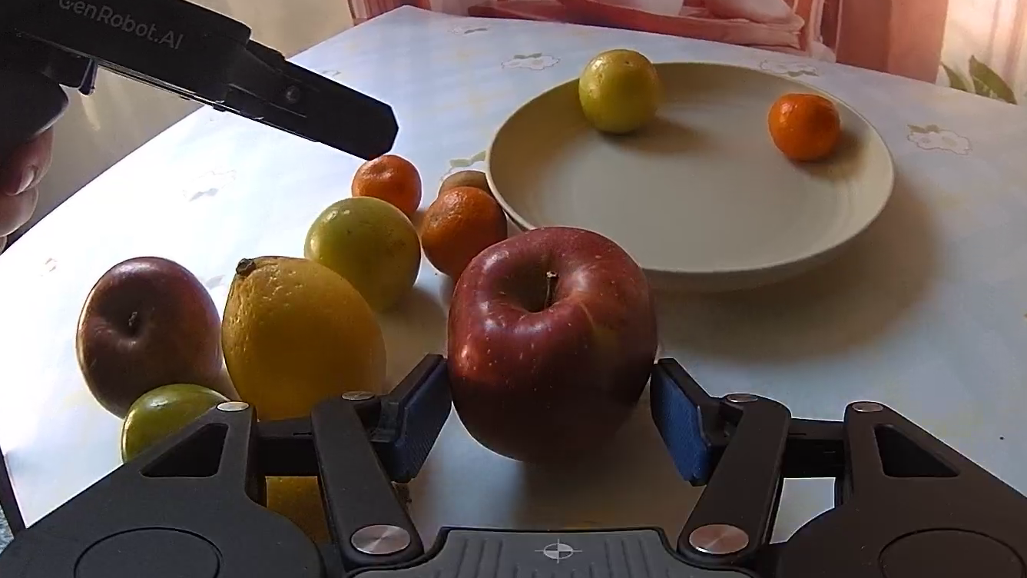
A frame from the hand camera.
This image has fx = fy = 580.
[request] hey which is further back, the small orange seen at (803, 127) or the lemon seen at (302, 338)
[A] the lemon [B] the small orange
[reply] B
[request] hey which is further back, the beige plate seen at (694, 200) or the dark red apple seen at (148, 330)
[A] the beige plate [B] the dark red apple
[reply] A
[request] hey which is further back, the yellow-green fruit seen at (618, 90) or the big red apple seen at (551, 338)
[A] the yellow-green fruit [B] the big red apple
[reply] A
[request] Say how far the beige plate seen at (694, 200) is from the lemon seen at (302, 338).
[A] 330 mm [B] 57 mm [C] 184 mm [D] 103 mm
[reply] C
